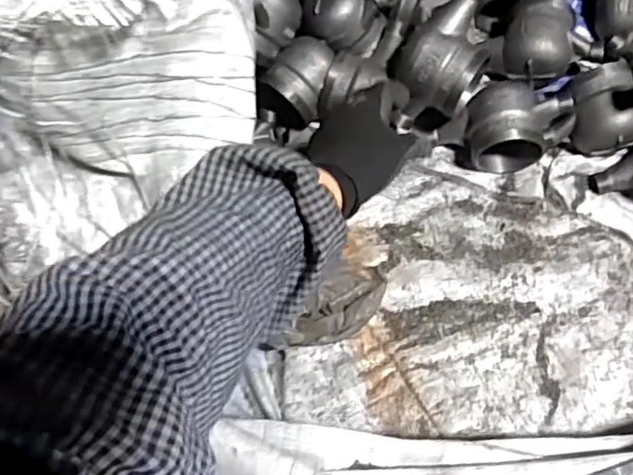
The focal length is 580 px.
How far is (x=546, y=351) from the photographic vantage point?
0.617 meters

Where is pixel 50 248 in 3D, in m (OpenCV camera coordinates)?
(-0.210, 0.009, 0.470)

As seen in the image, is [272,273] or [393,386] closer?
[272,273]

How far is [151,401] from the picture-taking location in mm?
234

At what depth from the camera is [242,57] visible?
0.462 metres

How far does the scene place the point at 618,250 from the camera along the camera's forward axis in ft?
2.078

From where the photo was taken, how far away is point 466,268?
642 millimetres

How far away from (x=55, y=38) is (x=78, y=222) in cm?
15.5

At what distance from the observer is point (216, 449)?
1.519ft

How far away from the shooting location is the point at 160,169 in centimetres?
48.2

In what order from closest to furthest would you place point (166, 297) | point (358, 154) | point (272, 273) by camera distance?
point (166, 297)
point (272, 273)
point (358, 154)

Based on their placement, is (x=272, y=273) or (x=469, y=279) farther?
(x=469, y=279)

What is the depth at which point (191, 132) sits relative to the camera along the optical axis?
1.573ft

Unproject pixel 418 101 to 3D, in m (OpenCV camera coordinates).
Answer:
(0.112, -0.149, 0.637)

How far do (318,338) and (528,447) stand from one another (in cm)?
22.0

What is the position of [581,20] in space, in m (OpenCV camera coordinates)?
(0.331, -0.272, 0.718)

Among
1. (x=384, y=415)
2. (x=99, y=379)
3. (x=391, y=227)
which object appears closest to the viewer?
(x=99, y=379)

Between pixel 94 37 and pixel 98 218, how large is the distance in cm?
15.0

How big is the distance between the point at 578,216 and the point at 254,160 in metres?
0.438

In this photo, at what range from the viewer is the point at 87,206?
47.0 cm

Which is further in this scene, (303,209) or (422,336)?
(422,336)

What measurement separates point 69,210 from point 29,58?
13.8 centimetres

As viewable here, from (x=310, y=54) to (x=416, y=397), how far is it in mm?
392
